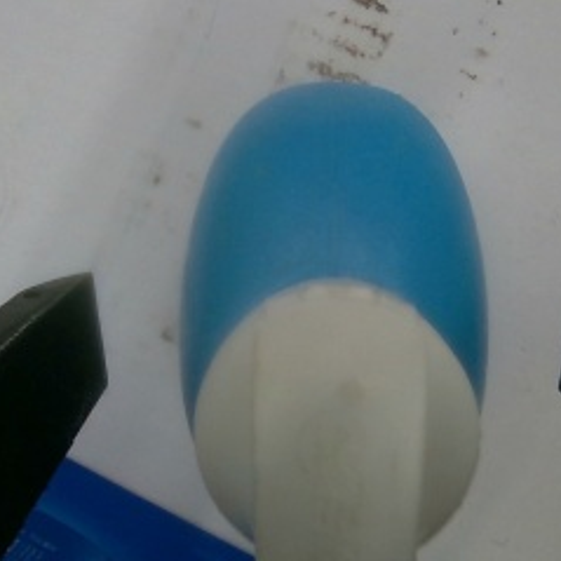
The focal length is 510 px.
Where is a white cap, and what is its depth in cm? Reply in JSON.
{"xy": [336, 430], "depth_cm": 5.0}
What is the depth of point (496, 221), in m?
0.23
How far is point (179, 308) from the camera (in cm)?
24.9
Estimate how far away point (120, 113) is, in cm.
23.9
